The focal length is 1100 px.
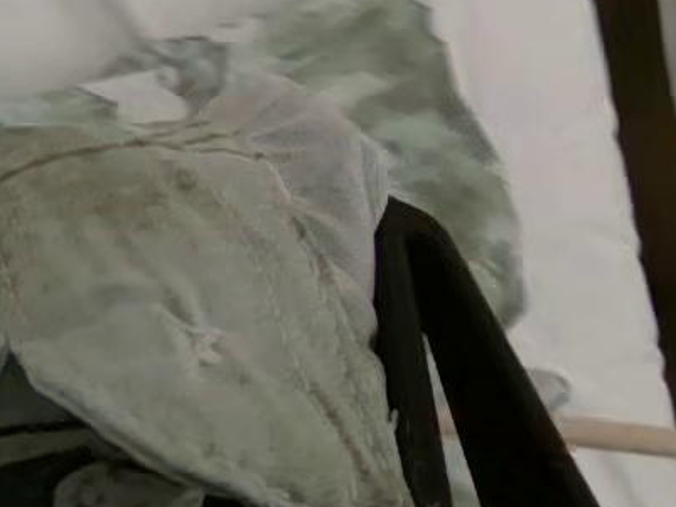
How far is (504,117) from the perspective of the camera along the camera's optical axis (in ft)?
1.843

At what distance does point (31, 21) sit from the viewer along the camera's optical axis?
424mm

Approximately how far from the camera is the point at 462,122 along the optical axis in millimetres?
493

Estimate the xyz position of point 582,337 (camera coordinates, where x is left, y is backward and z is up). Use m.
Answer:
(-0.122, -0.566, -0.043)

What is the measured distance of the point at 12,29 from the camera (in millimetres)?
419

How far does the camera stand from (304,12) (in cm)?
47.2

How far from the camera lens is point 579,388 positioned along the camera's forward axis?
559 millimetres

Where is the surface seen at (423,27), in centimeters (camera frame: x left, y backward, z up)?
(-3.7, -50.0, 10.1)

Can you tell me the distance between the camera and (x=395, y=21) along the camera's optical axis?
1.613ft

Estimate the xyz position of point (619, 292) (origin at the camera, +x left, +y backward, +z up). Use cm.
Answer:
(-14.6, -59.1, -2.1)

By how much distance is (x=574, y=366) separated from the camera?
560 mm

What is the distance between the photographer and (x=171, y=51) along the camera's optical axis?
436 mm
